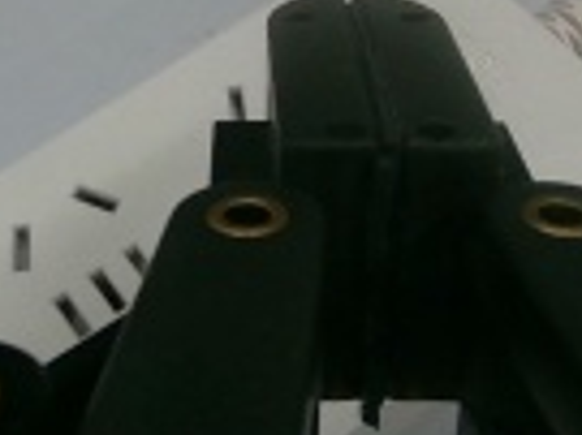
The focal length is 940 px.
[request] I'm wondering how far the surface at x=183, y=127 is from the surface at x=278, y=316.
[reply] around 9.3 centimeters
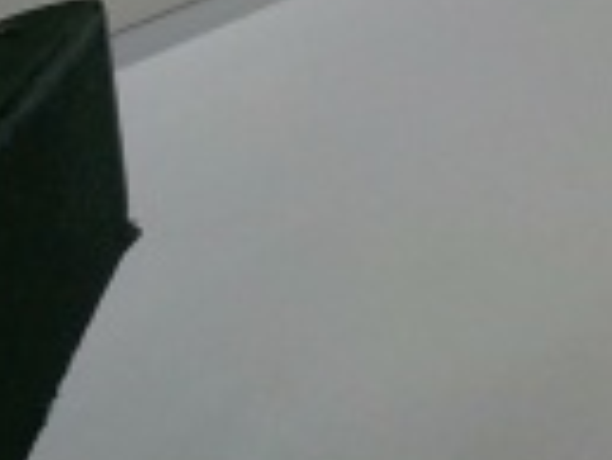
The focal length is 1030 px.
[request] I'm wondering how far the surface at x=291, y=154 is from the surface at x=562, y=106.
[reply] around 6.6 centimeters
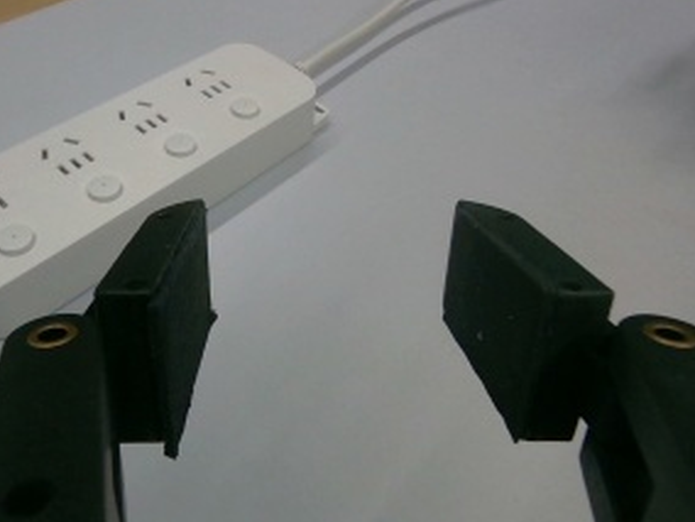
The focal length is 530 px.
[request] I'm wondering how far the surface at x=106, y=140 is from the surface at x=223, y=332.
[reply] around 10.6 centimeters
